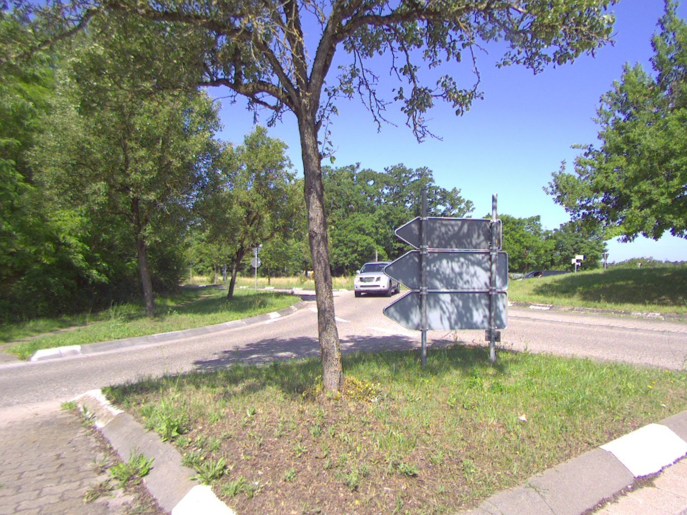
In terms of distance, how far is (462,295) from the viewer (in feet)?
19.6

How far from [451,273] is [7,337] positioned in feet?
32.7

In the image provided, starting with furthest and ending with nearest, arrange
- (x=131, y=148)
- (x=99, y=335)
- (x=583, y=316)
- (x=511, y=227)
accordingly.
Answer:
(x=511, y=227) > (x=583, y=316) > (x=131, y=148) > (x=99, y=335)

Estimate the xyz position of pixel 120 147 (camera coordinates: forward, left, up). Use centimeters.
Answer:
(1183, 611, 289)

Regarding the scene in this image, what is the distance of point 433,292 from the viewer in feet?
19.0

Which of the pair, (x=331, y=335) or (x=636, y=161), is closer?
(x=331, y=335)

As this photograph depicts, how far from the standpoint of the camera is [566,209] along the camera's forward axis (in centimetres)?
1651

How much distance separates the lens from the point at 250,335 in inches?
379

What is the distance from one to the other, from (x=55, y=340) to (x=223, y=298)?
381 inches

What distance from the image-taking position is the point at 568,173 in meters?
15.8

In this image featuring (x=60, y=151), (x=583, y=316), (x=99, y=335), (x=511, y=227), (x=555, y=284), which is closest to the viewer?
(x=99, y=335)

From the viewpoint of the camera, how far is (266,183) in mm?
18530

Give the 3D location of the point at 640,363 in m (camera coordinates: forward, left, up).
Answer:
(6.02, -3.96, -1.36)

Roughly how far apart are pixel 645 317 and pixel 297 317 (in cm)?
914

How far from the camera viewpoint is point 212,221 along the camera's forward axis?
13434 mm

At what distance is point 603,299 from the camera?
15.2m

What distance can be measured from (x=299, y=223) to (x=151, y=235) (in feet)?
28.0

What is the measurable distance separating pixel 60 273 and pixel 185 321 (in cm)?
657

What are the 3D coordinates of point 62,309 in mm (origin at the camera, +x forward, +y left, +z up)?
(14628, 9602, -1713)

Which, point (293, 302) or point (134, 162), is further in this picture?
point (293, 302)

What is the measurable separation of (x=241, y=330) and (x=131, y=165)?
5.10 m

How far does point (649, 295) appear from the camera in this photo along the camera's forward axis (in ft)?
48.2

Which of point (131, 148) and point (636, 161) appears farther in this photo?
point (636, 161)
